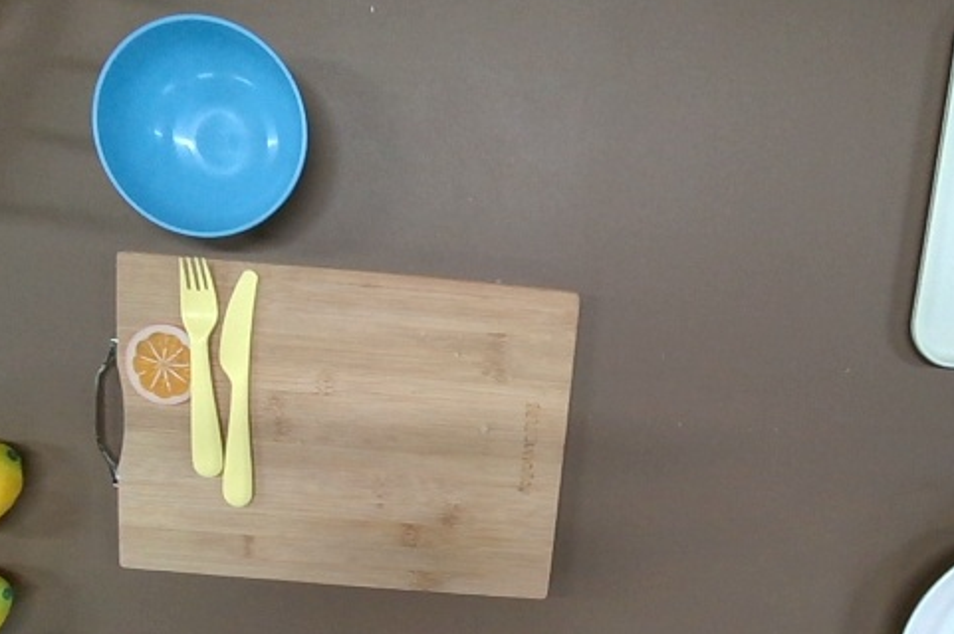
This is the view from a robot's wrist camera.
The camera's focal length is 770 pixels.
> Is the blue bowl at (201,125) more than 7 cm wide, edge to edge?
yes
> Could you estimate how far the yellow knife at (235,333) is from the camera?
54.9 cm
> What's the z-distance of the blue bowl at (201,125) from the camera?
52.3 cm
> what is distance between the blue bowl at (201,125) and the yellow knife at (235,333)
14.3 cm
